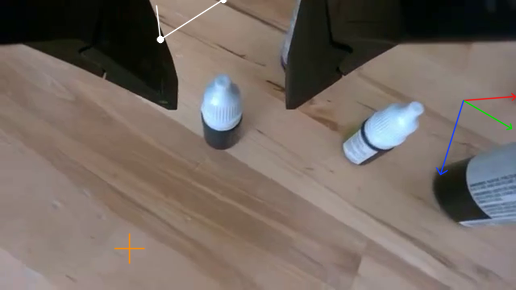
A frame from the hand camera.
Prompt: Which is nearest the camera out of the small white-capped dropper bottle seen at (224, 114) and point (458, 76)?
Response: The small white-capped dropper bottle seen at (224, 114).

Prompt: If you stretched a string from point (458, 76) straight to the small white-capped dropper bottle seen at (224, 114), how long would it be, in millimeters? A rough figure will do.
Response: 173 mm.

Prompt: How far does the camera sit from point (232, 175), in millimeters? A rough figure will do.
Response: 132 mm.

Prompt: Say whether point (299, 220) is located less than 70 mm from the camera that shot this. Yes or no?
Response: No.

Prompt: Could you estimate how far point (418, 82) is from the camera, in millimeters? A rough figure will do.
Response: 171 mm.

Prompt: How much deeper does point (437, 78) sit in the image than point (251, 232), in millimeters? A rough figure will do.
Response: 52 mm.

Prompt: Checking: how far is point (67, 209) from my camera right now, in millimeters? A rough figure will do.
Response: 116 mm.

